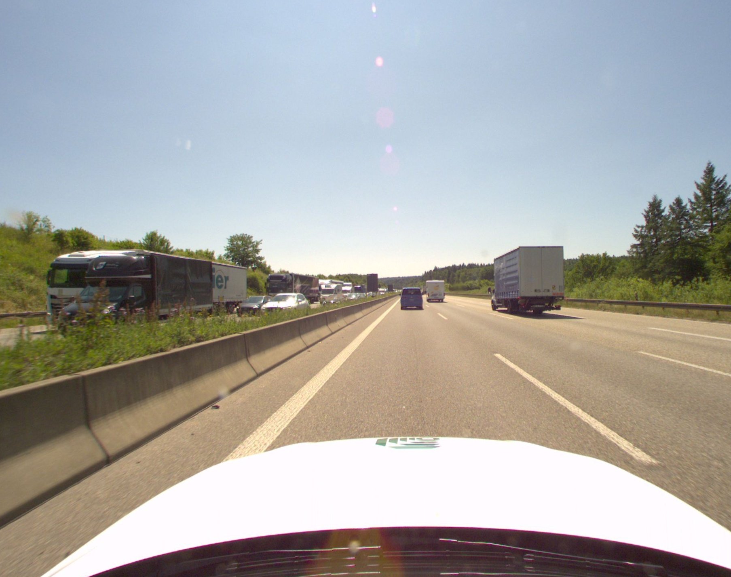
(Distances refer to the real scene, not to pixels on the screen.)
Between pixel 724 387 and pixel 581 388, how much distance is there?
2.16 metres

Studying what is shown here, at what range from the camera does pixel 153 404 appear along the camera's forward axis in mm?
4596

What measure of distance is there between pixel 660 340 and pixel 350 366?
9353 millimetres

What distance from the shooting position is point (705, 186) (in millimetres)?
64011

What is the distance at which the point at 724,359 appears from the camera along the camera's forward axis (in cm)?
773

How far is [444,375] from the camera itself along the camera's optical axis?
698 cm

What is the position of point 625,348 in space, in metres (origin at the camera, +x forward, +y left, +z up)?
(9.52, -6.75, -1.52)

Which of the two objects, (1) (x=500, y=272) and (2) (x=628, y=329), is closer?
(2) (x=628, y=329)

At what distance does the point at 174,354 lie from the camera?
5160mm

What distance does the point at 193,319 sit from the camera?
23.5 ft

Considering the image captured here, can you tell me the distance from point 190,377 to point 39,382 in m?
1.73

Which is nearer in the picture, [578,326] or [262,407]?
[262,407]

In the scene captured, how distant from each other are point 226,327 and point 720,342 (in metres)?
12.8

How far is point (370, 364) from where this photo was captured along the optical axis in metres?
8.25

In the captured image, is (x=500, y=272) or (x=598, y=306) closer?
(x=500, y=272)

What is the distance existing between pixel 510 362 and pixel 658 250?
86650 millimetres

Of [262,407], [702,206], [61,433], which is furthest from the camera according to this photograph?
[702,206]

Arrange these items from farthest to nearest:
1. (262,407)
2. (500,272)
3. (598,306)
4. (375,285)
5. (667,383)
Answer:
(375,285)
(598,306)
(500,272)
(667,383)
(262,407)

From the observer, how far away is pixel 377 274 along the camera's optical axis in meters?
45.0

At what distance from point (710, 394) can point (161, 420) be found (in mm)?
7178

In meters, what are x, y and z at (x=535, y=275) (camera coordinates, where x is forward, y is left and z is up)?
(20.51, -9.33, 0.69)

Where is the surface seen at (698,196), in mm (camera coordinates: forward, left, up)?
(65243, -60283, 16393)

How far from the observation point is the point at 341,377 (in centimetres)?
719
